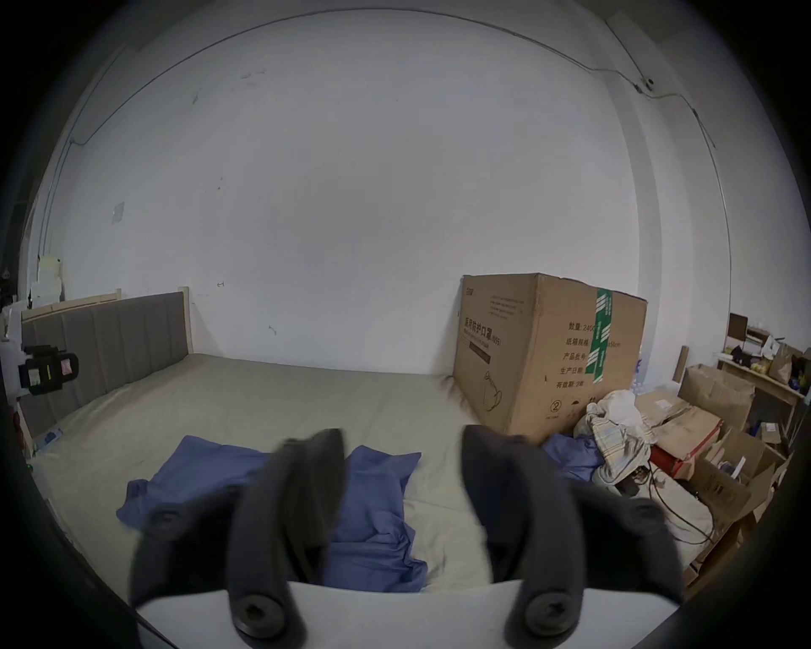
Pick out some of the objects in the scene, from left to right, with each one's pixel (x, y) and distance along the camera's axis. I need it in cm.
large brown cardboard box: [532, 350]; 54.6 cm
blue cloth: [578, 458]; 43.8 cm

